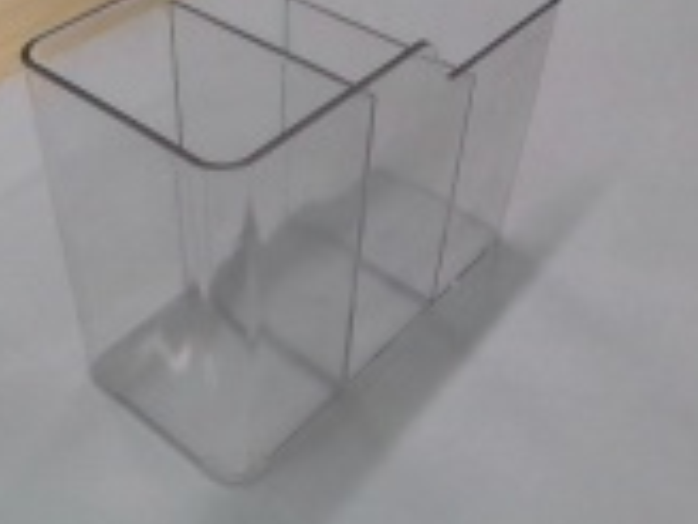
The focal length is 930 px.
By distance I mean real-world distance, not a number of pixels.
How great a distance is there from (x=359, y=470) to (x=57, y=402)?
82 millimetres

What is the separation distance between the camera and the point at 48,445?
0.231 m

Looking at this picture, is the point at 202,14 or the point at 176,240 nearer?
the point at 176,240

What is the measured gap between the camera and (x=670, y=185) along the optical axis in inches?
12.80

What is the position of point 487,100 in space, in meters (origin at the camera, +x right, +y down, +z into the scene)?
(0.033, -0.040, 0.231)

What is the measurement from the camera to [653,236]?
30.6 cm

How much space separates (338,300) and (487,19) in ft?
0.307

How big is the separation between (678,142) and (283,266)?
0.206m

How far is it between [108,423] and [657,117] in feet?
0.760

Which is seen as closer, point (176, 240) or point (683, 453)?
point (176, 240)

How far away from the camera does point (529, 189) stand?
0.318m

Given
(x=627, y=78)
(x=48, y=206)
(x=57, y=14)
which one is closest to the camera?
(x=48, y=206)

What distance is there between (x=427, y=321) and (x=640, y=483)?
71mm

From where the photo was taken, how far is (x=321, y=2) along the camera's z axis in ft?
0.821

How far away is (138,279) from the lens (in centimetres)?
19.6

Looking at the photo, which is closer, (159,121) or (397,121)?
(397,121)

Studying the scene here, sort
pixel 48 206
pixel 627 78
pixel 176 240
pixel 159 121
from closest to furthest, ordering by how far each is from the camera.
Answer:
pixel 176 240, pixel 159 121, pixel 48 206, pixel 627 78

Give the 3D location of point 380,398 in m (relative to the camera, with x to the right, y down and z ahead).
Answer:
(0.008, 0.037, 0.251)

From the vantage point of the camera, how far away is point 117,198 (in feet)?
0.600

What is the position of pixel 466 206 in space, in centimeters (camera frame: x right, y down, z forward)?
(3.1, -1.5, 25.7)

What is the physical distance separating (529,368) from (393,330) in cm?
3.9

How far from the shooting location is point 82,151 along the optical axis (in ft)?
0.592

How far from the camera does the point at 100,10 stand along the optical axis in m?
0.195
